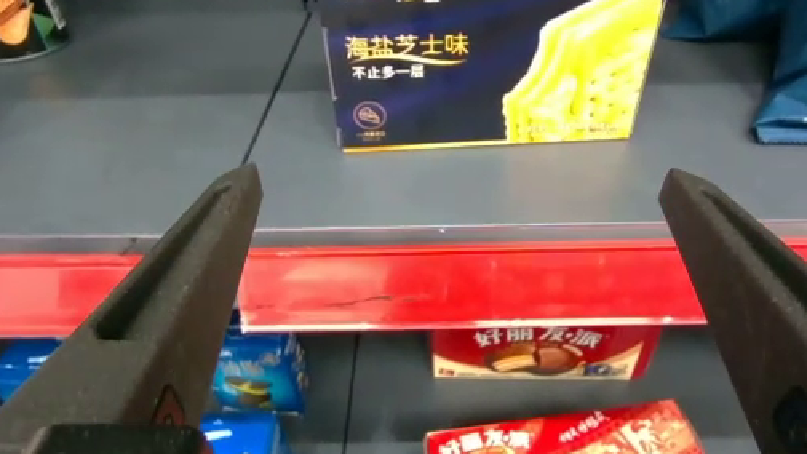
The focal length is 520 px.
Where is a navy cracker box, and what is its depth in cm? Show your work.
Pixel: (494, 40)
Endpoints: (325, 40), (660, 24)
Size in pixels = √((660 - 325)² + (40 - 24)²) = 335 px
Actual size ≈ 17.1 cm
Distance from the camera = focal length · actual size / size in pixels = 520 · 17.1 / 335 = 26.5 cm
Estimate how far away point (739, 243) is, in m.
0.10
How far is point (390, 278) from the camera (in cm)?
24.8
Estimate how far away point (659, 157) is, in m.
0.29
